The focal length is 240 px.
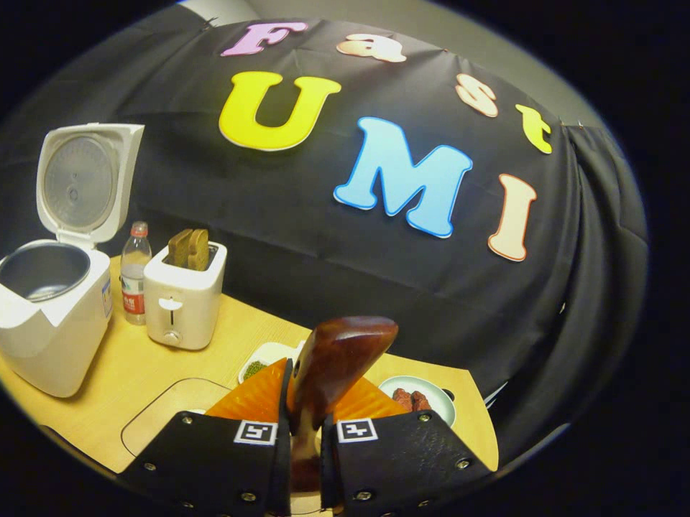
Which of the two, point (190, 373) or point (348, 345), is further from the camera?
point (190, 373)

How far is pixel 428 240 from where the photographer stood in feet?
1.978

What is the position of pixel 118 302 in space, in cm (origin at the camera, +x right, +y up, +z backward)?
(-46.0, -10.4, -30.0)

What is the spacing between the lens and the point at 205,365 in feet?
0.963

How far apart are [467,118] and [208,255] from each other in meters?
0.850

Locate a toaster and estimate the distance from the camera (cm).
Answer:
(182, 294), 25.7 cm

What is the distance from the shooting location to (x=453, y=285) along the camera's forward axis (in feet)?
2.053

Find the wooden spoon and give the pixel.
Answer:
[338, 359]

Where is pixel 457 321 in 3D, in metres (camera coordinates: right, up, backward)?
(0.359, -0.214, -0.643)

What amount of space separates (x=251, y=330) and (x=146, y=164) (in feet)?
2.181

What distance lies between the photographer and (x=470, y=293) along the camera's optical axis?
2.065 feet

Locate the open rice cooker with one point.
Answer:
[39, 316]

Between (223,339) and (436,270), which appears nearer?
(223,339)

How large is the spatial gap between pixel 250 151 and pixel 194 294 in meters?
0.450

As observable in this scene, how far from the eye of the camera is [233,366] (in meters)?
0.323

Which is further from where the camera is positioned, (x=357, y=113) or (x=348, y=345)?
(x=357, y=113)

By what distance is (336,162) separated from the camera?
21.44 inches

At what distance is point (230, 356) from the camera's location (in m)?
0.344

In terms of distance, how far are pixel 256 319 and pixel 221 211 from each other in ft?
1.086

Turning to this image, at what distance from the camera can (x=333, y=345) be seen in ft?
0.204
